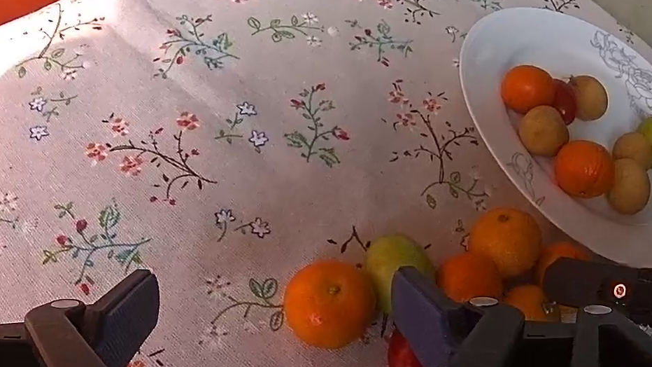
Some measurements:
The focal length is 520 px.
In reality, the tangerine at (x=331, y=298) is 1.3 in wide.
